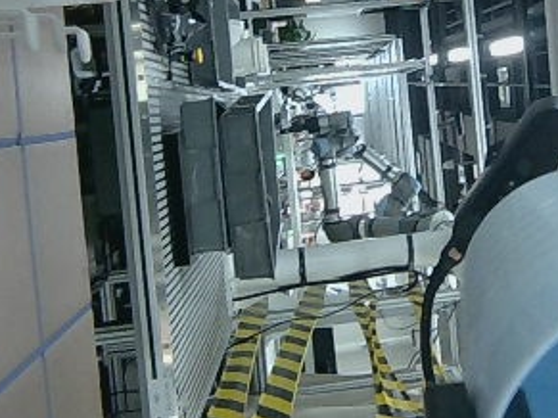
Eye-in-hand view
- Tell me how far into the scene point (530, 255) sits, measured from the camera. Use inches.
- I'd say 6.4 inches.
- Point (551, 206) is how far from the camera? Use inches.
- I'd estimate 7.2 inches.
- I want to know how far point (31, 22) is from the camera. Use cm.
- Estimated at 61.5 centimetres.
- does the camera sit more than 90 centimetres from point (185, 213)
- Yes
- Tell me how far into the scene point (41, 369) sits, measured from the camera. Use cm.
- 107.6 centimetres.
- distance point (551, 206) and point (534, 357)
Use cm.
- Roughly 5.8 centimetres.
